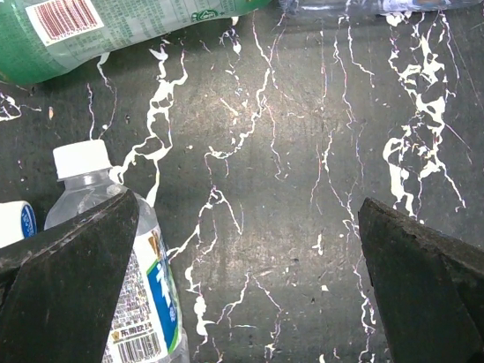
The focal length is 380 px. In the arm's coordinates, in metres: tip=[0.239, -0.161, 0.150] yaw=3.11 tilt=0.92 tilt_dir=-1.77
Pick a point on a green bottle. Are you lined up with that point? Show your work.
Green bottle: at (62, 6)
Where the gripper would land if lowered straight down: (210, 186)
Gap right in the picture ≈ -0.085 m
Gap up in the picture ≈ 0.098 m
Picture right, in the arm's axes = (cos(yaw), sin(yaw)) = (cos(3.11), sin(3.11)) = (-1.000, 0.032)
Picture up, in the arm's axes = (-sin(yaw), cos(yaw)) = (-0.032, -1.000)
Move = gap right × picture right + gap up × picture up = -0.085 × (-1.000, 0.032) + 0.098 × (-0.032, -1.000) = (0.082, -0.101) m
Target = tip + move = (0.239, -0.161) + (0.082, -0.101) = (0.321, -0.262) m
Length of the move = √(0.082² + (-0.101)²) = 0.130 m
Lined up (within 0.02 m)? 0.130 ≥ 0.02, so no
